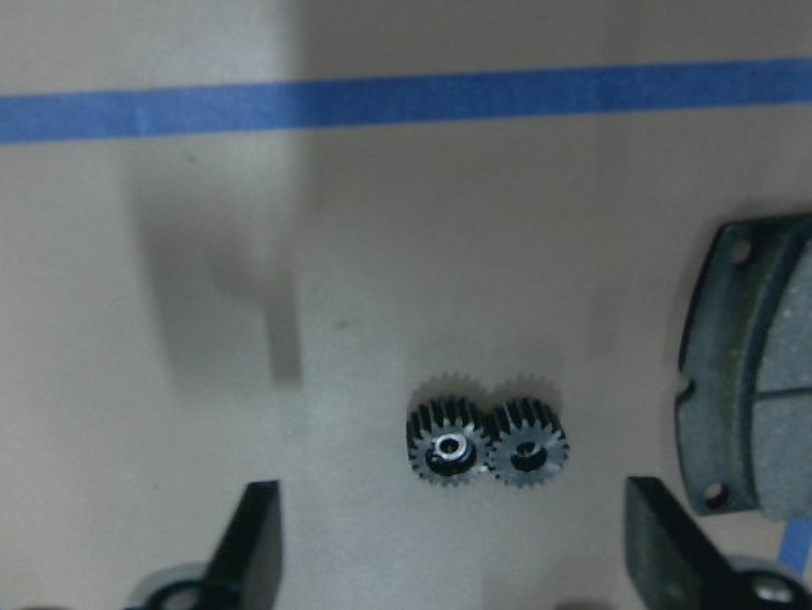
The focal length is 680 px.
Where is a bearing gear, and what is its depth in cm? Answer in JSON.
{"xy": [448, 465], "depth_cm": 17.8}
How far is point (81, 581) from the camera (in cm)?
19.5
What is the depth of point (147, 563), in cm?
19.4
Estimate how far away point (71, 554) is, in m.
0.191
